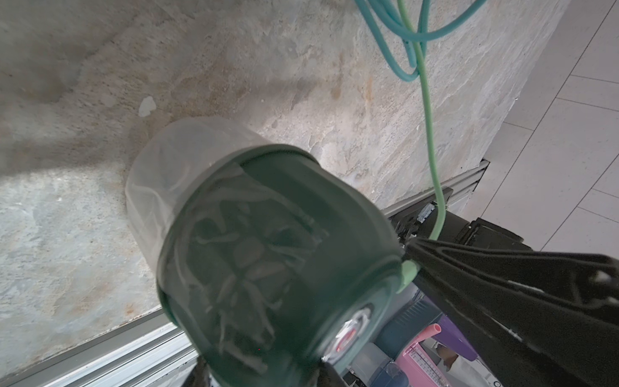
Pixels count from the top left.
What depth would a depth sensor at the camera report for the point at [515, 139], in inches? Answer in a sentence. It's about 26.7 inches away.
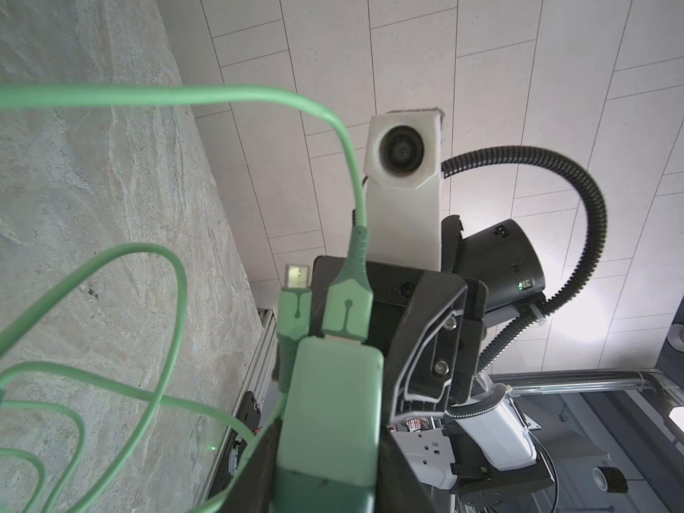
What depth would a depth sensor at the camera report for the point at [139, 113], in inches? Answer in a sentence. It's about 13.0 inches away.
